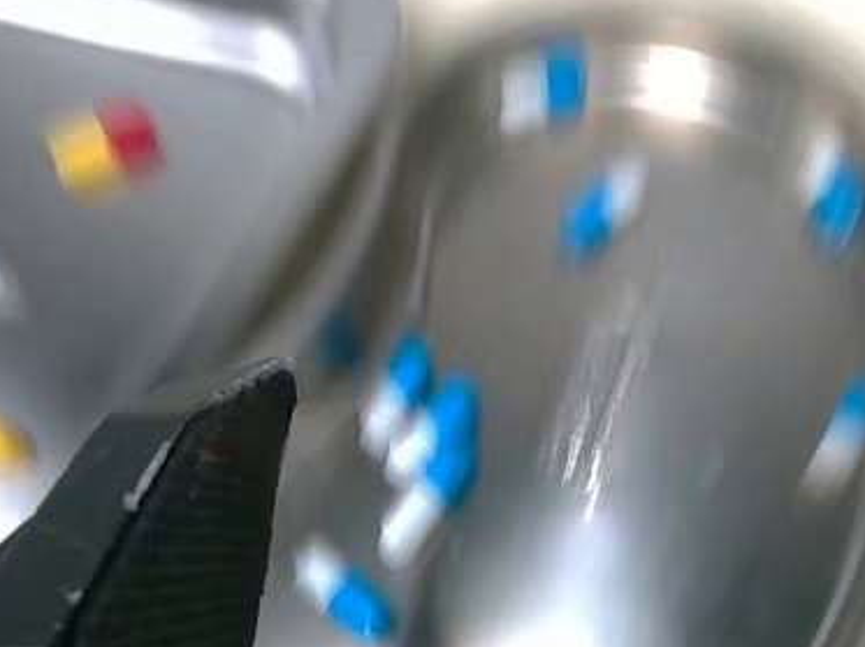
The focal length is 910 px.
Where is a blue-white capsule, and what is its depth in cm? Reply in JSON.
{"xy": [406, 379], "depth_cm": 17.4}
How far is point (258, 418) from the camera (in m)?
0.088
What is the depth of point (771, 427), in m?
0.169
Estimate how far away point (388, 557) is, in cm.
15.7
